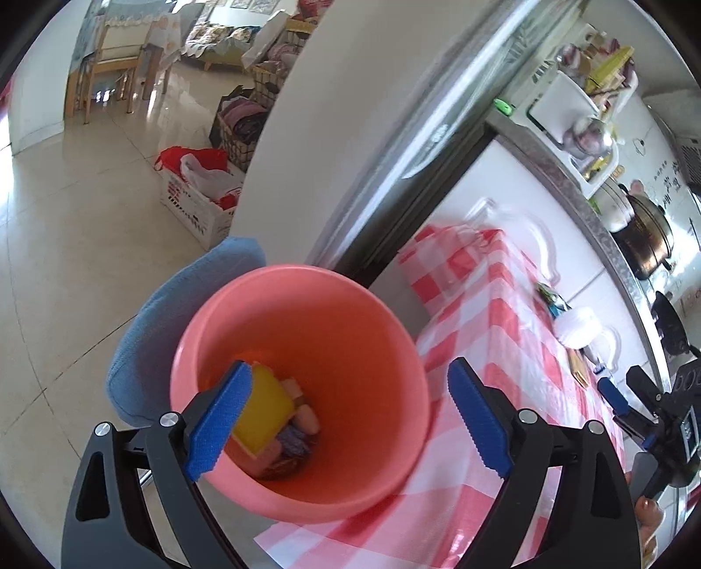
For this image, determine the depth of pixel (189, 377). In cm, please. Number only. 13.6
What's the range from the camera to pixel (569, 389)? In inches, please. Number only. 10.3
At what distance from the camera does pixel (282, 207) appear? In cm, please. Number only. 41.2
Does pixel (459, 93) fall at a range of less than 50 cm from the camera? yes
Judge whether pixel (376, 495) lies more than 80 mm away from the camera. yes
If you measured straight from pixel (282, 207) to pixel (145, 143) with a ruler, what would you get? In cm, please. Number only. 134.3
